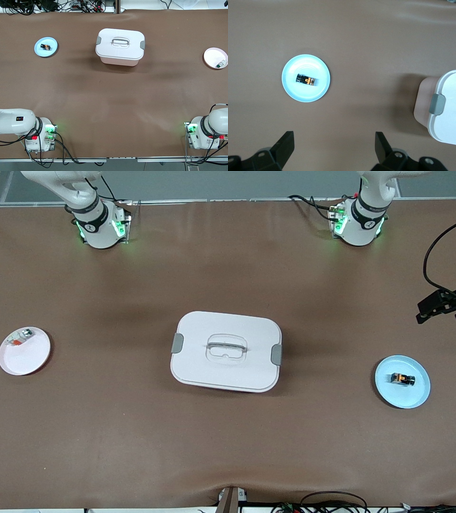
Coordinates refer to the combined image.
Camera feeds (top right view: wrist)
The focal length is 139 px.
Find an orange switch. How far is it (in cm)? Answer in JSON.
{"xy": [307, 80], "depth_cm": 51.9}
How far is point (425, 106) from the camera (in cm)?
48.7
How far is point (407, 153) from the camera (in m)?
0.60
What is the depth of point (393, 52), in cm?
55.8
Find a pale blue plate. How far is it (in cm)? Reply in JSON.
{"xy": [292, 90], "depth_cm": 54.8}
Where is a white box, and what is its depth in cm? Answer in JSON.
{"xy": [446, 107], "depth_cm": 42.6}
